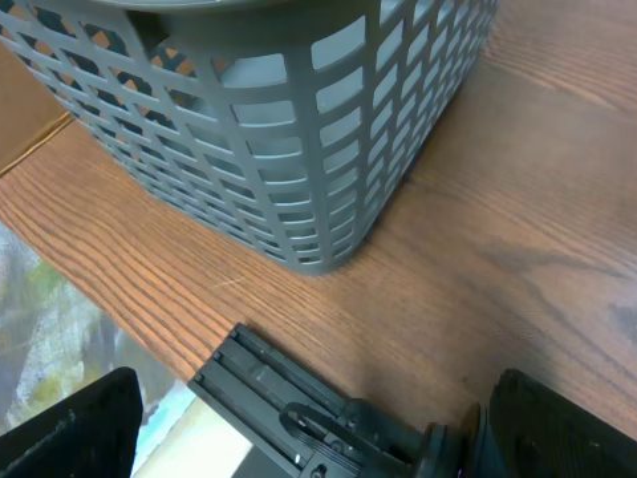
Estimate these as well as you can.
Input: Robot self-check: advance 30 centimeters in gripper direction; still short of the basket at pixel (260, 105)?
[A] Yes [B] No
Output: B
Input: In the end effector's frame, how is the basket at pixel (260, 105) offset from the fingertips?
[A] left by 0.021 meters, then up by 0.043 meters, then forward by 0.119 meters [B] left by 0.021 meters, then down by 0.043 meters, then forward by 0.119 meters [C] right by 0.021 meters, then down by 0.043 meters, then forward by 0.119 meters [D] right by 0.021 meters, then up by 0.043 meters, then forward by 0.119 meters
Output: A
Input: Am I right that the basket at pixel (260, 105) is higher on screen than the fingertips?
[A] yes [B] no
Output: A
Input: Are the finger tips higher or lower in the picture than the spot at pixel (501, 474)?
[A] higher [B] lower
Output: A
